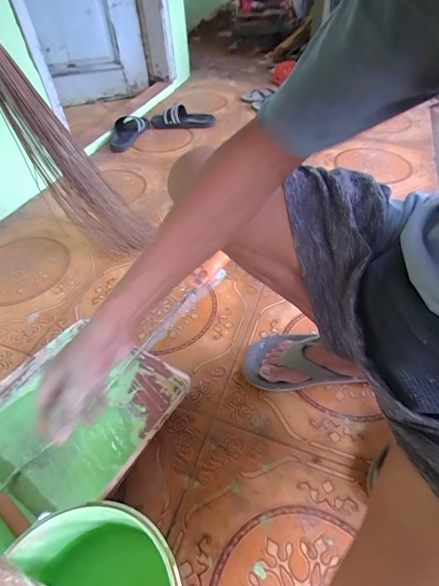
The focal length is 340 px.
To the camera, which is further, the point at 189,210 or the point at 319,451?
the point at 319,451

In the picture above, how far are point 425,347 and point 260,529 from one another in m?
0.358

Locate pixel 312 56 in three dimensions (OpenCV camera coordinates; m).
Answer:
(0.072, -0.184, 0.268)

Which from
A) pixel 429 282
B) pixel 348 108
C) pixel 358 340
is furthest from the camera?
pixel 358 340

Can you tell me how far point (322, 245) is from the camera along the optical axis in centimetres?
44.8

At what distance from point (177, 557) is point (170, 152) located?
126.1 cm

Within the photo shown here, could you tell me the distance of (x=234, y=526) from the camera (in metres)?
0.489

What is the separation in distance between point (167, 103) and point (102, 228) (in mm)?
1183

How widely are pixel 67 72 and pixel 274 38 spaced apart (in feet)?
4.309

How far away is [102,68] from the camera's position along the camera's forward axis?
1862 millimetres

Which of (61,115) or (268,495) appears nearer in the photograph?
(268,495)

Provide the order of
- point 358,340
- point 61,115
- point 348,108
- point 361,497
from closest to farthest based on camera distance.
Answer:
point 348,108, point 358,340, point 361,497, point 61,115

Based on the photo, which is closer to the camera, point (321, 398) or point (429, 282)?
point (429, 282)

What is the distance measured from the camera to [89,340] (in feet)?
1.072

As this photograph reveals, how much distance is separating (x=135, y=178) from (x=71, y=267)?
441 millimetres

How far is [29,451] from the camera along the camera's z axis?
55.1 centimetres

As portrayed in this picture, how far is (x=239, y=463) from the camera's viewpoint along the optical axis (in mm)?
543

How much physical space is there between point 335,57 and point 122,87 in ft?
6.210

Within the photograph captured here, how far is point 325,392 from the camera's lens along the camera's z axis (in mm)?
621

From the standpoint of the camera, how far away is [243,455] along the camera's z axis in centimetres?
55.1

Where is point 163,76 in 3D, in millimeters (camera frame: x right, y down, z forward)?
(-300, -1153, 1832)

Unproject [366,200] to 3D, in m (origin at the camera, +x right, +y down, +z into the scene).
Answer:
(0.186, -0.117, 0.436)

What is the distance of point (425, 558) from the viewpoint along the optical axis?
10.67 inches
